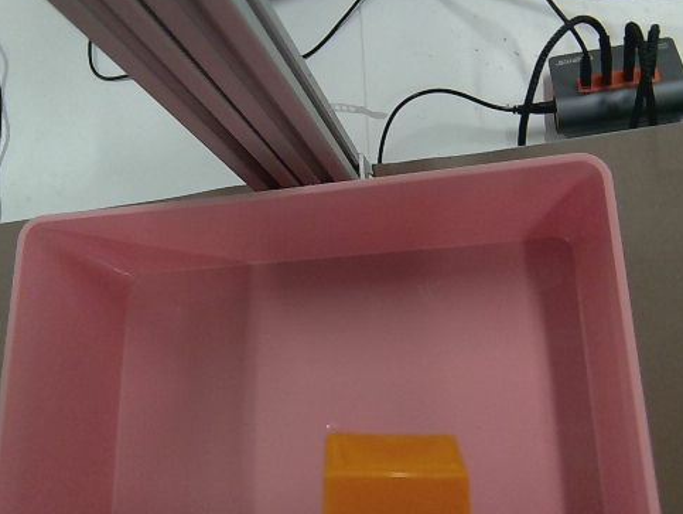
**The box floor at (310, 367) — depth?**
41.5 centimetres

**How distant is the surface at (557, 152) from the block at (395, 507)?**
32.0 centimetres

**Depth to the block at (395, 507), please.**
14.1 centimetres

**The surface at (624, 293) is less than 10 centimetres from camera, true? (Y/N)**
N

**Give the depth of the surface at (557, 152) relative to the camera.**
41.0 centimetres

